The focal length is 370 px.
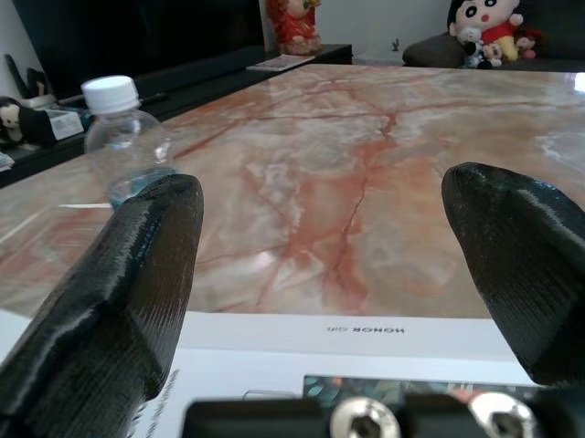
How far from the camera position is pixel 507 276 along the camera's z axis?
0.074 m

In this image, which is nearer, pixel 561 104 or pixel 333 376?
pixel 333 376

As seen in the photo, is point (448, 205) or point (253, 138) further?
point (253, 138)

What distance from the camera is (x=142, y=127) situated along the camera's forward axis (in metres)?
0.247

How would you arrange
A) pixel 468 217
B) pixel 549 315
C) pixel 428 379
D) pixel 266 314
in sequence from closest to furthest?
pixel 549 315 < pixel 468 217 < pixel 428 379 < pixel 266 314

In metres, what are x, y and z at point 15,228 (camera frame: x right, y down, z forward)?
(-0.270, 0.010, 0.362)

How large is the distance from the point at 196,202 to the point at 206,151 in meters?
0.419

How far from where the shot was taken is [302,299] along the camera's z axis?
9.08 inches

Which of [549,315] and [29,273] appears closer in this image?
[549,315]

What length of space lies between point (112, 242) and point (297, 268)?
20.0cm

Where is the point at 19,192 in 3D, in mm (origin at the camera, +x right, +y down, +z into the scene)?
(-326, -30, 445)

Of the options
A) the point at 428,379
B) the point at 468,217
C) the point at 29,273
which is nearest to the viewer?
the point at 468,217

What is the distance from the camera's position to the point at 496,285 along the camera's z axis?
0.078 m

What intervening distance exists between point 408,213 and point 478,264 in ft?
0.730

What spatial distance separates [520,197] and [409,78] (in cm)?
74.6

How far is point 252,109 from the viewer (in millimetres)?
662

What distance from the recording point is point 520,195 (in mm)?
72

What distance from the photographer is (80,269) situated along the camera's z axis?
6.1cm

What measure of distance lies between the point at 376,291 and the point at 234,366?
9.5 centimetres

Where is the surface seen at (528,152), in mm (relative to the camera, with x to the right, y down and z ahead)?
(242, -66, 374)

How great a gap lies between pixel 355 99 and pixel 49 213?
48.1cm

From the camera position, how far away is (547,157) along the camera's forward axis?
14.21 inches

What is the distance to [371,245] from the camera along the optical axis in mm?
269
